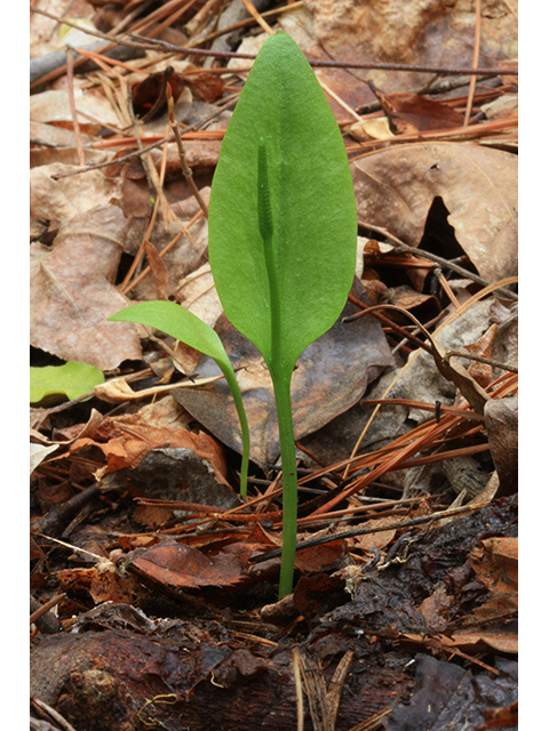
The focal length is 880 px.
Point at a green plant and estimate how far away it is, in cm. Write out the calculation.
Pixel: (280, 234)
Endpoints: (280, 33), (280, 595)
Size in pixels = 595 - 33 = 562 px
Physical size: about 11.6 cm
Depth = focal length * physical size / size in pixels = 880 * 11.6 / 562 = 18.2 cm
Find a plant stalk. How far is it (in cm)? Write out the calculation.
Pixel: (287, 482)
Endpoints: (283, 375), (287, 594)
Size in pixels = sqrt((287 - 283)^2 + (594 - 375)^2) = 219 px
Physical size: about 4.6 cm
Depth = focal length * physical size / size in pixels = 880 * 4.6 / 219 = 18.5 cm
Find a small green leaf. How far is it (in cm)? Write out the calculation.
Pixel: (196, 340)
Endpoints: (157, 302), (246, 489)
Size in pixels = sqrt((246 - 157)^2 + (489 - 302)^2) = 207 px
Physical size: about 5.0 cm
Depth = focal length * physical size / size in pixels = 880 * 5.0 / 207 = 21.3 cm
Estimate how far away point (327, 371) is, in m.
0.262
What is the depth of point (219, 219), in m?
0.184
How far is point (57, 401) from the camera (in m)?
0.271
